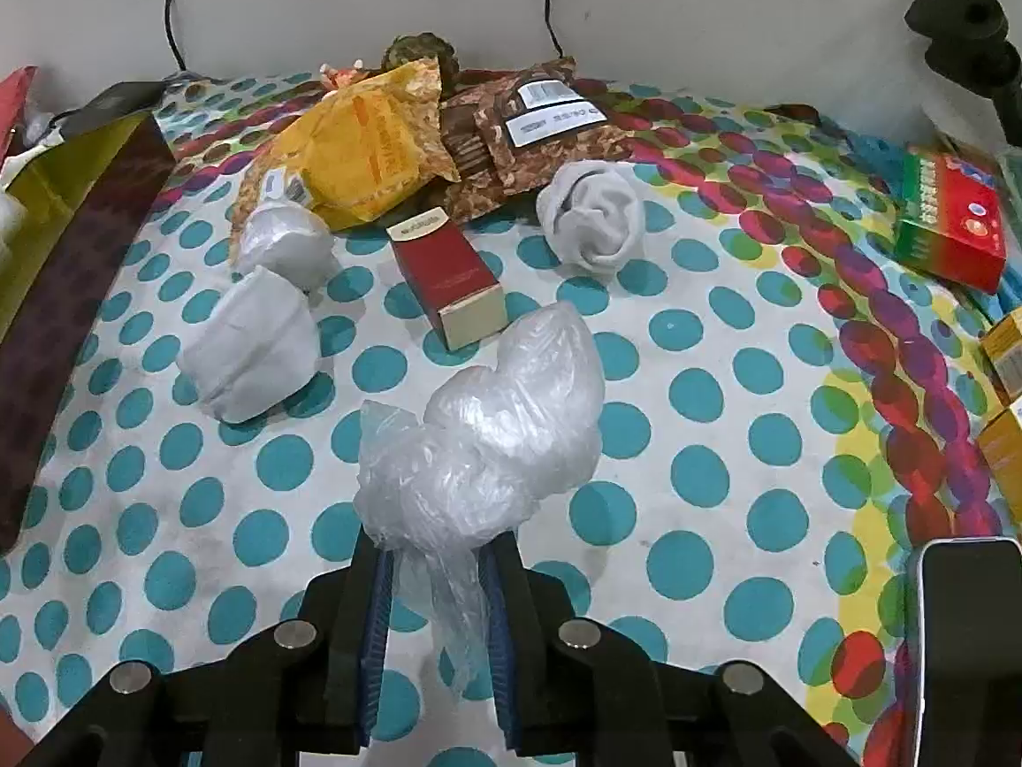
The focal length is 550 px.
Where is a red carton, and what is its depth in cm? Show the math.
Position in the image: (463, 299)
Opposite edges: (416, 296), (479, 257)
Apparent size = sqrt((479 - 416)^2 + (296 - 257)^2) = 74 px
Actual size ≈ 3.1 cm
Depth = focal length * actual size / apparent size = 550 * 3.1 / 74 = 23.0 cm
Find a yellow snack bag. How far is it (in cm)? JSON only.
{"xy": [365, 147], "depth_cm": 25.5}
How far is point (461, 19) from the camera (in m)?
0.358
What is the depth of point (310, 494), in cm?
20.4
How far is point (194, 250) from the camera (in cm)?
30.7
